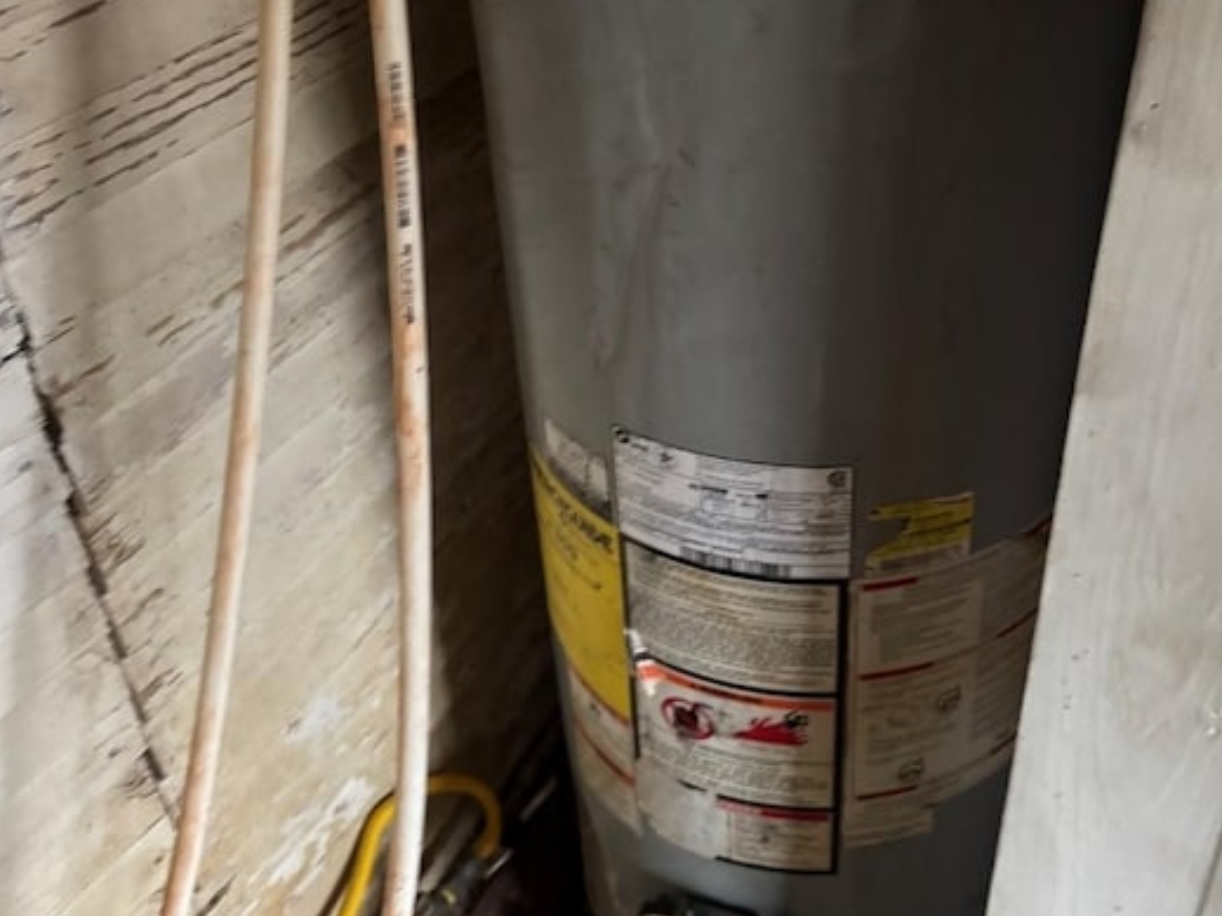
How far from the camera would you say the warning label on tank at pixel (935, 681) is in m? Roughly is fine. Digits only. 1.5
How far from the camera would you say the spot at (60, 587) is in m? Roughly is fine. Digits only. 1.4
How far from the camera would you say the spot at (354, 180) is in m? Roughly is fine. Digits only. 1.6
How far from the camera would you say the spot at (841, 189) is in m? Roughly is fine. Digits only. 1.3
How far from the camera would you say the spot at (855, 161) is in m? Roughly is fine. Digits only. 1.3
